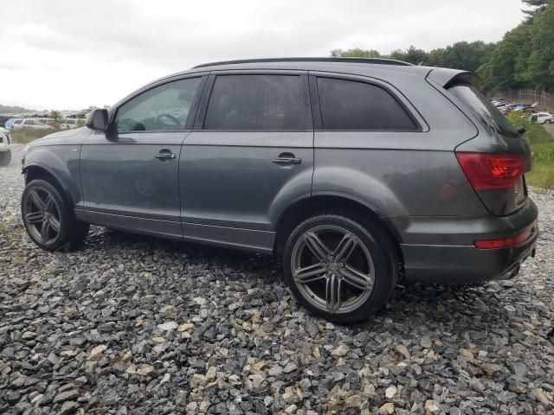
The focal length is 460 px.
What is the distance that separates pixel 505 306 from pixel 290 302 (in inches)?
65.4

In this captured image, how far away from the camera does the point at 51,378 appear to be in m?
2.64

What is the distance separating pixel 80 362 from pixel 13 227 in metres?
3.77

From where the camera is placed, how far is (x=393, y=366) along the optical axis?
2742mm

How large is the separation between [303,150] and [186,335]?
59.1 inches

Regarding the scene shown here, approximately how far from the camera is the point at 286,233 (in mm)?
3449

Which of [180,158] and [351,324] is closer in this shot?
[351,324]

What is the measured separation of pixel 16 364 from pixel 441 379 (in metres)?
2.53

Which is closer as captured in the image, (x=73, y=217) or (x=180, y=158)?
(x=180, y=158)

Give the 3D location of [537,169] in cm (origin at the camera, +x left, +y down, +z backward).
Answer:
(-863, -125, -1515)

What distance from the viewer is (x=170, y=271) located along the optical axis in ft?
13.6

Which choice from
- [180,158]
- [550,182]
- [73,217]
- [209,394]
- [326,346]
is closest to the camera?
[209,394]

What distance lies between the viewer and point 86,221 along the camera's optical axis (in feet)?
15.0

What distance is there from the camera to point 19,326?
3.20 m

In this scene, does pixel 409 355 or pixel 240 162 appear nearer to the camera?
pixel 409 355

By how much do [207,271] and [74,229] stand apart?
1605 millimetres

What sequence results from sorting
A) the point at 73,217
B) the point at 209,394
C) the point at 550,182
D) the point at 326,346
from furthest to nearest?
the point at 550,182 → the point at 73,217 → the point at 326,346 → the point at 209,394

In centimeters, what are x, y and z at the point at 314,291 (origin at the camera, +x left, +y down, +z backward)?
(-28, 62, -334)

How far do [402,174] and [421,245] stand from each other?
0.46m

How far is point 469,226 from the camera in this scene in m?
2.74

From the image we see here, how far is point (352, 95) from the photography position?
10.4 ft

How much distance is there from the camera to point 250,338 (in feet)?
10.0

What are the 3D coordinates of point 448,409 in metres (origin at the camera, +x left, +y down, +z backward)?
(-0.90, 1.06, -2.39)
